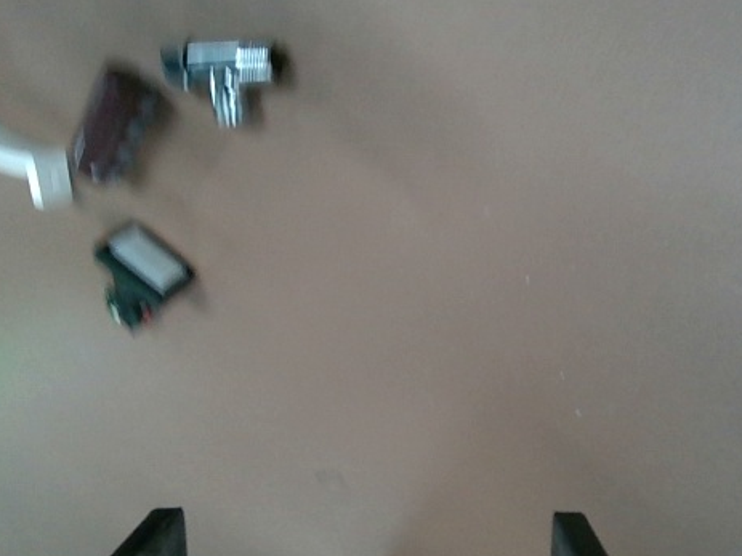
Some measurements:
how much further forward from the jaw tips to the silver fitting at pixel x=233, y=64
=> About 0.150 m along the axis.
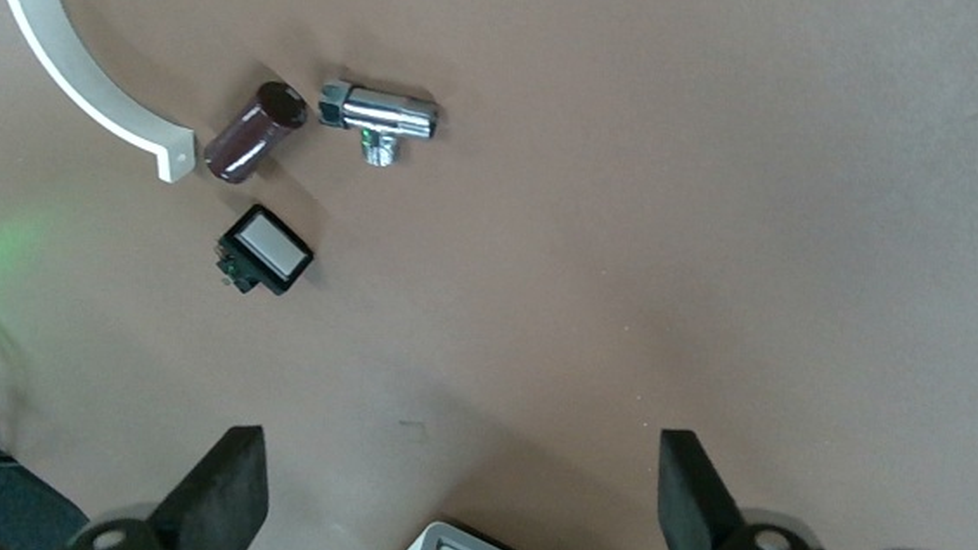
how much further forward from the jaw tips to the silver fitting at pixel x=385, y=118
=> About 0.180 m along the axis.
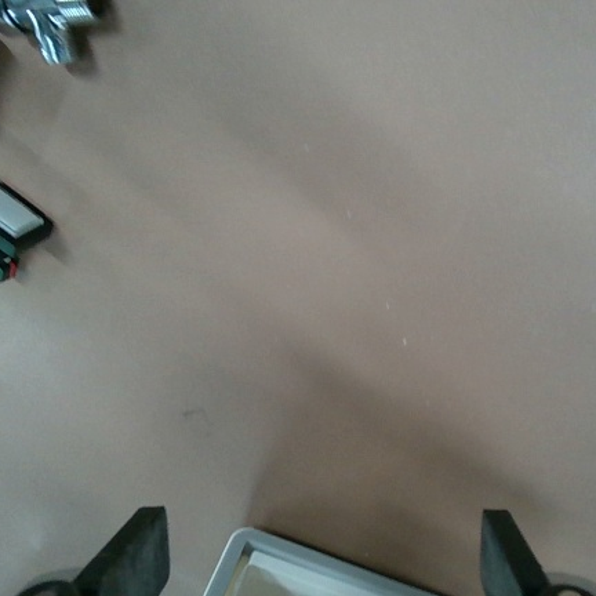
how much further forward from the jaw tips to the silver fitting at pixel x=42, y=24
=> About 0.126 m along the axis.
